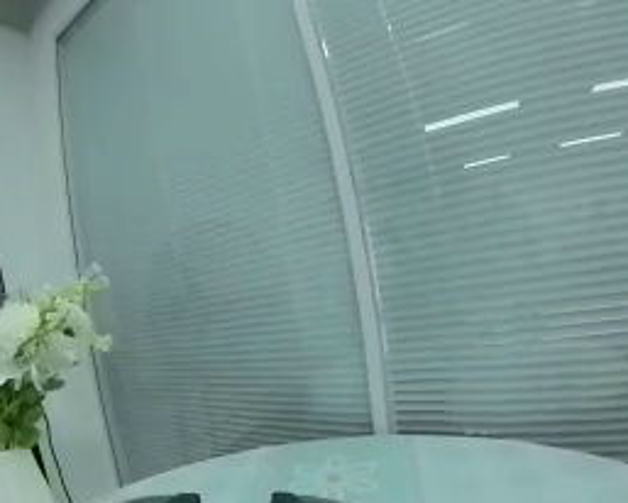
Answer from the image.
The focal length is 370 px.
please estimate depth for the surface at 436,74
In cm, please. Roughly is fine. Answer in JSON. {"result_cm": 73}
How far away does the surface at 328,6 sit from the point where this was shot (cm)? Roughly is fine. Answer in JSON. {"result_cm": 83}
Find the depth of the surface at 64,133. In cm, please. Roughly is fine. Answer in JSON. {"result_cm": 131}
